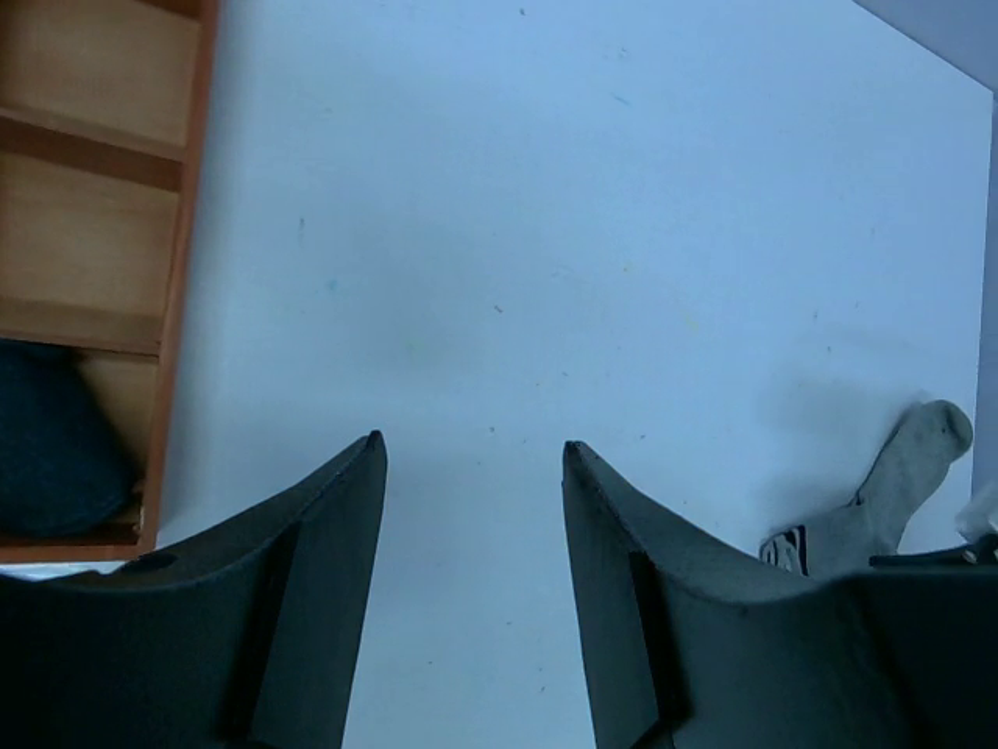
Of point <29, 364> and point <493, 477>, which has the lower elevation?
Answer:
point <493, 477>
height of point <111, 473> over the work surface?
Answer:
4.2 cm
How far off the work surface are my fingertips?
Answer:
20.7 cm
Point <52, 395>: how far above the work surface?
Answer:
4.0 cm
